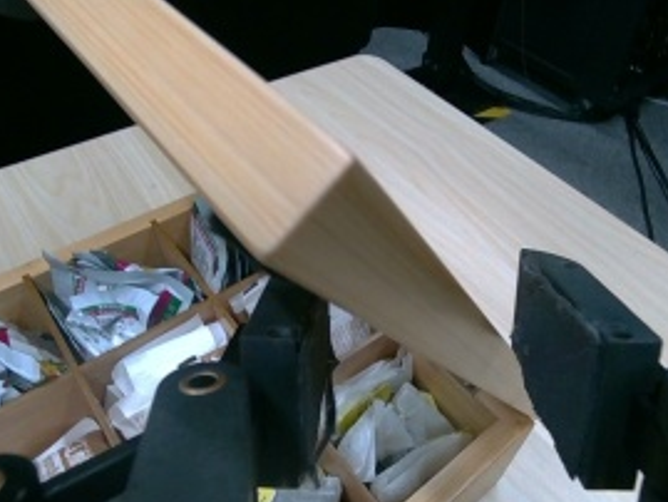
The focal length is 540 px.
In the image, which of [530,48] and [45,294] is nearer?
[45,294]

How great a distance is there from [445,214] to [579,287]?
0.362 m

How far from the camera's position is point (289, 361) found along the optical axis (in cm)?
7.1

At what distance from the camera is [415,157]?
1.603 ft

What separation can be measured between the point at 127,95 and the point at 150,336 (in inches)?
8.60

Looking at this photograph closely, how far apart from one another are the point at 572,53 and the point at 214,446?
5.846 ft

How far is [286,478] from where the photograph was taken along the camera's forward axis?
75mm

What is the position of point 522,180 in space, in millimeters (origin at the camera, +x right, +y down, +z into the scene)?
(169, -63, 470)

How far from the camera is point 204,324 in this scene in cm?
28.4

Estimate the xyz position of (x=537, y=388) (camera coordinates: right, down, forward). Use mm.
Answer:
(33, 23, 86)

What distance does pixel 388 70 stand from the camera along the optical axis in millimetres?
593

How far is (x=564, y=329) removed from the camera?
7.7 centimetres

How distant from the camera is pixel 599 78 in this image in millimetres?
1547

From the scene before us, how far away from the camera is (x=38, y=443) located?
26.6 centimetres

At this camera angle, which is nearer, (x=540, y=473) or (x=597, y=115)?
(x=540, y=473)

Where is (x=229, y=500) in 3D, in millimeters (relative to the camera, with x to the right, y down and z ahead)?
(-10, 23, 51)

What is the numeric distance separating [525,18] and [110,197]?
1544 millimetres

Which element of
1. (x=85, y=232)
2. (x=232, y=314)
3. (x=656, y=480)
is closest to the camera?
(x=656, y=480)

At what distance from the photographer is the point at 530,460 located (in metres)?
0.299

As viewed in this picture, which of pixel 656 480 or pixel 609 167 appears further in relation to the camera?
pixel 609 167

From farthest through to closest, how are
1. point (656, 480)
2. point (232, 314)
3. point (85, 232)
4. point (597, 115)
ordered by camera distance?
point (597, 115) > point (85, 232) > point (232, 314) > point (656, 480)

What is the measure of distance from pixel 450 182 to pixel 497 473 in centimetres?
26.8
